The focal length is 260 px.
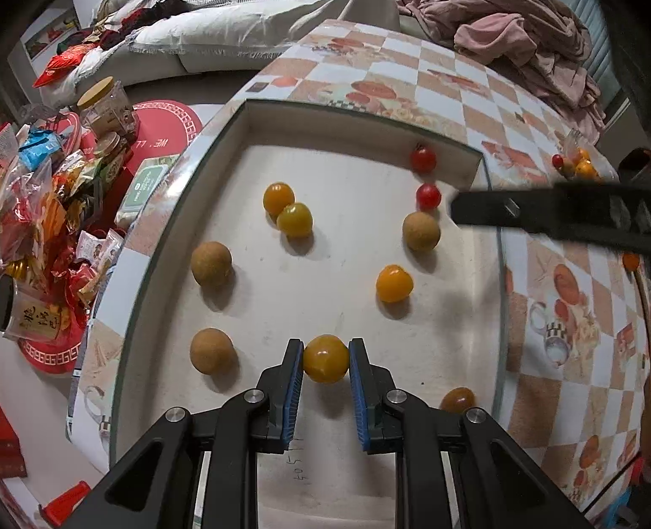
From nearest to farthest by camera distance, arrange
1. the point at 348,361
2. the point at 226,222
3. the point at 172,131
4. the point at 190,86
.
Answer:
the point at 348,361
the point at 226,222
the point at 172,131
the point at 190,86

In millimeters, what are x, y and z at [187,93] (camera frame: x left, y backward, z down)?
(741, -1047, -940)

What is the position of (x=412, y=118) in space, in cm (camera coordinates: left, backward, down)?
(-9.2, -23.6, -15.6)

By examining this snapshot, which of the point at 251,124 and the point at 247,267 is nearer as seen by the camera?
the point at 247,267

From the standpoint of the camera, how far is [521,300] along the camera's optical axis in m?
0.168

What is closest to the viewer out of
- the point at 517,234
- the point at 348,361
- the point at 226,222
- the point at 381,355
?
the point at 348,361

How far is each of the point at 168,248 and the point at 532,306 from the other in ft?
0.903

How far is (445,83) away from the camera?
11.22 inches

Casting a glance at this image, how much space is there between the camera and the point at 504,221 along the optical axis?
0.089 metres

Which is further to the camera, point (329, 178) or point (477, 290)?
point (329, 178)

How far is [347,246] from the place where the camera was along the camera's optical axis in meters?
0.169

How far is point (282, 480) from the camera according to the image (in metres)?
0.111

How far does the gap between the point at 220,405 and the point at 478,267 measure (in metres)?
0.195

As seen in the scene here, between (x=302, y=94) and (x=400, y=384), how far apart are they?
0.926 ft

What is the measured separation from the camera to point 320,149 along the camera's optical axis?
20.3 centimetres

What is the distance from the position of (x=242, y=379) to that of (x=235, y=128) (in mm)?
183

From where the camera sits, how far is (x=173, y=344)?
13.7 centimetres

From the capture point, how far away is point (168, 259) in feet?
0.460

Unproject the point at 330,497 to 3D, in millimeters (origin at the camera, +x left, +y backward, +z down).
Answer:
(-3, -108, 136)

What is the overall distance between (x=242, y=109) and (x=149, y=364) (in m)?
0.201

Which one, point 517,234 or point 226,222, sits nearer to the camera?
point 226,222

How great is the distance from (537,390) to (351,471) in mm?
162

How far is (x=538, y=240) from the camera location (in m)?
0.192
